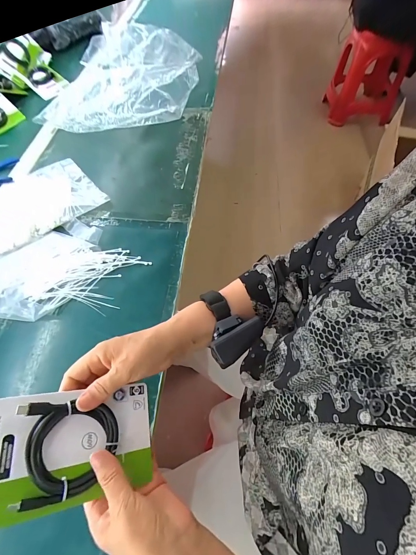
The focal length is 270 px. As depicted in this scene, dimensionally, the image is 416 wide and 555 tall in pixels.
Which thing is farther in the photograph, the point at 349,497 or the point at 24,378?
the point at 24,378

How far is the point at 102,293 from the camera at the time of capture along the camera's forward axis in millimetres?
456

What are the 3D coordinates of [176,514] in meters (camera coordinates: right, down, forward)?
(-0.029, 0.219, 0.247)

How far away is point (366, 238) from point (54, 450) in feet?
1.203

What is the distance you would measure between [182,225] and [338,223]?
0.959ft

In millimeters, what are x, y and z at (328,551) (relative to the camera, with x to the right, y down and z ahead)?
(87, 198, 194)

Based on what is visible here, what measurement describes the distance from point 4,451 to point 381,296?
1.126 feet

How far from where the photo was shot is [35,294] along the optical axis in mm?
453

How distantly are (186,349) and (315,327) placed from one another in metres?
0.160

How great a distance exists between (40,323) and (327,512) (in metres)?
0.447

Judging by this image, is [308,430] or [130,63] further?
[130,63]

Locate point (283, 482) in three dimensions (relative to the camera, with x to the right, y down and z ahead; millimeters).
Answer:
(74, 201, 264)

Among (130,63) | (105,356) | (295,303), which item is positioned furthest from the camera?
(130,63)

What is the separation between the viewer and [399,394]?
0.560 feet

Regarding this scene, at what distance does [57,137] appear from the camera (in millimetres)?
670

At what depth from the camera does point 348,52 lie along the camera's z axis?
1.839 m

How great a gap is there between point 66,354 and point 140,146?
48.5cm

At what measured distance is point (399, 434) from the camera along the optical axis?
0.160m

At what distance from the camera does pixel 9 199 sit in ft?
1.885

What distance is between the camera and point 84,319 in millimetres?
437

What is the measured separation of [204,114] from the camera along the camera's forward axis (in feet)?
2.311

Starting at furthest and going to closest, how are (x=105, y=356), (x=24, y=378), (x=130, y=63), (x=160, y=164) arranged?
(x=130, y=63)
(x=160, y=164)
(x=24, y=378)
(x=105, y=356)

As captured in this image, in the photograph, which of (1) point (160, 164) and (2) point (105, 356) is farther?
(1) point (160, 164)
